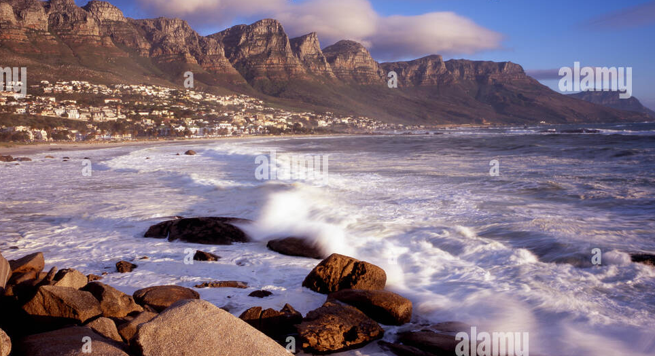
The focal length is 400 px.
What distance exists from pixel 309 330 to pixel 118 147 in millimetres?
60278

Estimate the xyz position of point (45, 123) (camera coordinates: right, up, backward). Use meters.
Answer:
(-54.87, 10.70, -73.62)

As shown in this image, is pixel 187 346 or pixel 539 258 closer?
pixel 187 346

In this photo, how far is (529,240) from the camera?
10374 mm

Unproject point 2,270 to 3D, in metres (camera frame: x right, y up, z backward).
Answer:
(-4.80, -1.35, -5.41)

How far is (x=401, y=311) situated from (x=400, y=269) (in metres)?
2.91

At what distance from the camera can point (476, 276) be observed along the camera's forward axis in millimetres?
8365

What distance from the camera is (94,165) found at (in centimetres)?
3053

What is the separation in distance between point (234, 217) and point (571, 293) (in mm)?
9540

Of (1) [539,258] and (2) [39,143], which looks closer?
(1) [539,258]

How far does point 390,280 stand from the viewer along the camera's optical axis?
26.9 feet

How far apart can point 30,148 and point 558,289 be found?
6510 centimetres

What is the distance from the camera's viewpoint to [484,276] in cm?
835

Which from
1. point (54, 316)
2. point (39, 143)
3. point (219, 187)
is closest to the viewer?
point (54, 316)

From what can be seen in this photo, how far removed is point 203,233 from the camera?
10424 mm

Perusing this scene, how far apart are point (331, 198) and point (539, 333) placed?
427 inches

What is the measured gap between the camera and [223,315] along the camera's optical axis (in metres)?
3.73

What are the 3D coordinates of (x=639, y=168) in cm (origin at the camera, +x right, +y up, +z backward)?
(1760, 45, -2454)

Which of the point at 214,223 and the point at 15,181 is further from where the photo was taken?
the point at 15,181

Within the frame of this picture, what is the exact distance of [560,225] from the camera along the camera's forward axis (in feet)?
38.3

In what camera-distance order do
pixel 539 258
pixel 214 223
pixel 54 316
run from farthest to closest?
pixel 214 223 → pixel 539 258 → pixel 54 316

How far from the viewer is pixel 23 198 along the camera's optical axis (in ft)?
50.8

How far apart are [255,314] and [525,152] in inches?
1541
